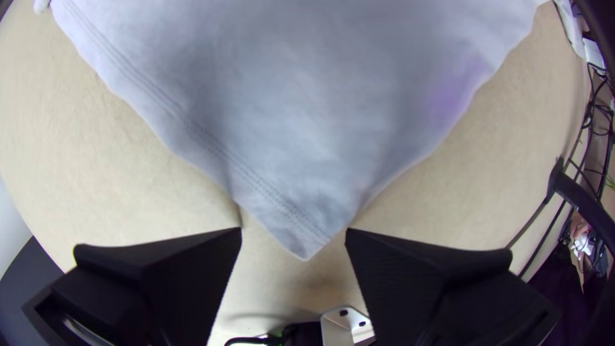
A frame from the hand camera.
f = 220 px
Find out if the spot at pixel 305,32 is farther than 4.1 centimeters from the camera -> Yes.
Let me know the depth of the t-shirt at 301,103. -> Approx. 9.2 centimeters.
Relative to the camera, is the spot at pixel 166,62 farther off than the spot at pixel 214,179? -> No.
Is the spot at pixel 198,276 less than 3 centimeters from the camera? -> No.
If you measured straight from the t-shirt at 301,103 to the spot at pixel 405,105 with a ruler, what would you get? -> Approx. 5.0 centimeters.
Calculate the distance from the spot at pixel 214,179 to the spot at pixel 386,273. -> Approx. 8.9 centimeters.
Find which of the spot at pixel 386,273 and the spot at pixel 405,105 lies farther from the camera. -> The spot at pixel 405,105.
